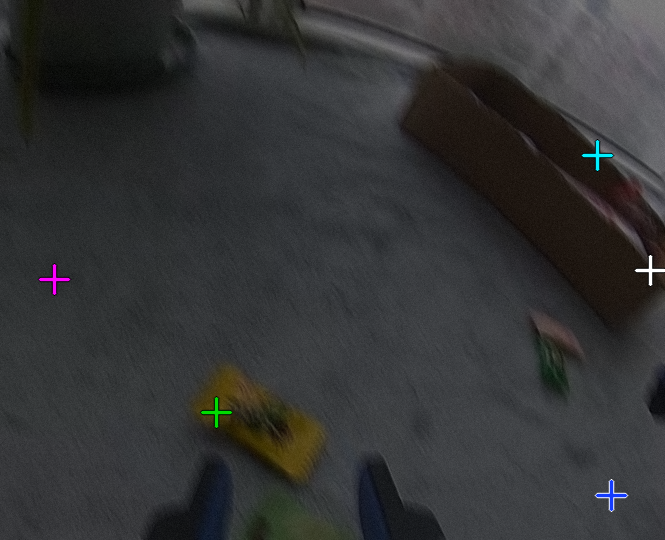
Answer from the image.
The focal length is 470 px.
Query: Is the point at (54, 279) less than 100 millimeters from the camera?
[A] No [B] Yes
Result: [A] No
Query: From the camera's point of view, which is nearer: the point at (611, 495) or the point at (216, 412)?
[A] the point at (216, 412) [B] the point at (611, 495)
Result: [A] the point at (216, 412)
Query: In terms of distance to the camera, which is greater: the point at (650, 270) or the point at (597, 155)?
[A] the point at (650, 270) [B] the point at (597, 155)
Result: [B] the point at (597, 155)
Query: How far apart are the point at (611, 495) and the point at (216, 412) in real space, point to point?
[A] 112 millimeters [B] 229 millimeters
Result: [B] 229 millimeters
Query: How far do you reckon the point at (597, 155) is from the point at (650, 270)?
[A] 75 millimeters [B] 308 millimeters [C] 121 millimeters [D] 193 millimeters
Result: [D] 193 millimeters
